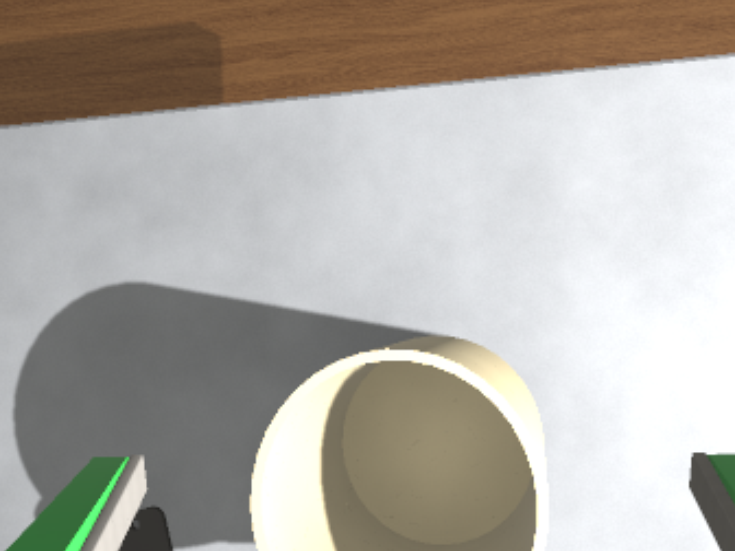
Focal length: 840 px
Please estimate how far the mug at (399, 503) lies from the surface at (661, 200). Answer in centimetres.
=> 16 centimetres
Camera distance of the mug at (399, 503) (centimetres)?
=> 34 centimetres
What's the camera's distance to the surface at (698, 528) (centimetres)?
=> 32 centimetres
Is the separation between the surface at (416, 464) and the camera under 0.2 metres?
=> no
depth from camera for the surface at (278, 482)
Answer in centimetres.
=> 26 centimetres
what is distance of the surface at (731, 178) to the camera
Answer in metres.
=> 0.32 metres
